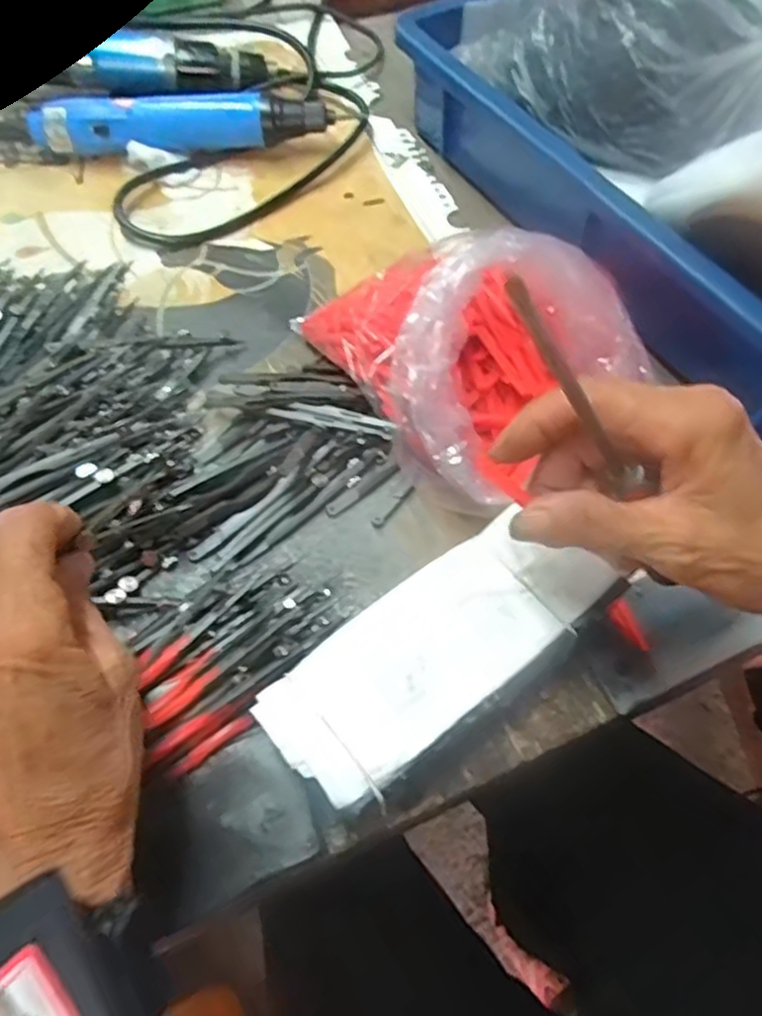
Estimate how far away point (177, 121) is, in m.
0.492
